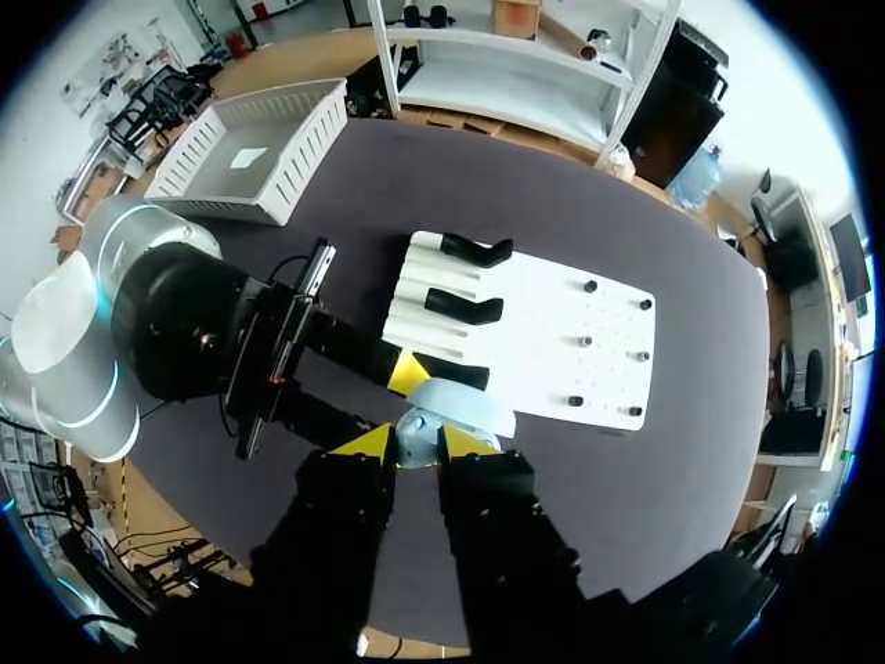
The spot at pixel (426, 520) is 0 mm above the work surface.
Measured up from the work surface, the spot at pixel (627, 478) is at 0 mm.
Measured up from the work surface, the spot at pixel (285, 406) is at 142 mm.
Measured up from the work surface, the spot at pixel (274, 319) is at 157 mm.
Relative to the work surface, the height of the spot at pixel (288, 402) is 142 mm.
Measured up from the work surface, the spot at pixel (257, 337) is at 156 mm.
